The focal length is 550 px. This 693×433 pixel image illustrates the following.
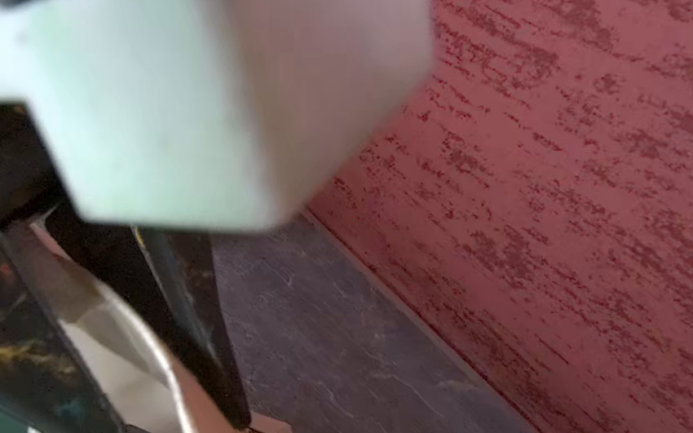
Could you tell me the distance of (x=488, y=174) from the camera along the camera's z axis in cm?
57.6

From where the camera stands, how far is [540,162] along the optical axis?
53.9cm

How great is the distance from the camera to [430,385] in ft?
1.913

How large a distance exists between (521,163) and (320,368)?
0.255 metres

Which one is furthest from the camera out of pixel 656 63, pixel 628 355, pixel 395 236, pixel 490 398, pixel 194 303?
pixel 395 236

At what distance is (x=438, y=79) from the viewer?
1.944 feet

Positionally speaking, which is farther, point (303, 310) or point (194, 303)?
point (303, 310)

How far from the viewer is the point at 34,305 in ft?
0.325

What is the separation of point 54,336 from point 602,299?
506 millimetres

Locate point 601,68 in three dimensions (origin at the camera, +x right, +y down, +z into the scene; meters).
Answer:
(0.185, -0.104, 0.490)

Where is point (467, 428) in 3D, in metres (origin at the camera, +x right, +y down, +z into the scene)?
(0.107, 0.187, 0.555)

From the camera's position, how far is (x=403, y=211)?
66.3 cm

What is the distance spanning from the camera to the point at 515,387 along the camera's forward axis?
0.613 metres

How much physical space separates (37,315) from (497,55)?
504mm

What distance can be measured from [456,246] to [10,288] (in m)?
0.554

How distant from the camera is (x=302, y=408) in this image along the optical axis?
0.509 meters

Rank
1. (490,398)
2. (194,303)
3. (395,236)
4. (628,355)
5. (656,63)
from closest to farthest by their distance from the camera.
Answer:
(194,303) < (656,63) < (628,355) < (490,398) < (395,236)

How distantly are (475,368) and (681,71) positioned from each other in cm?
32.3

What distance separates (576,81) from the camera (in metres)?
0.503

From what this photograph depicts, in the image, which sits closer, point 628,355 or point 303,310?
point 628,355

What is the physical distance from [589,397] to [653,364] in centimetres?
6.7

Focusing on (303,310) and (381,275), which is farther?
(381,275)

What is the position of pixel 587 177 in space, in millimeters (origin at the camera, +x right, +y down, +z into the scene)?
(186, -28, 516)
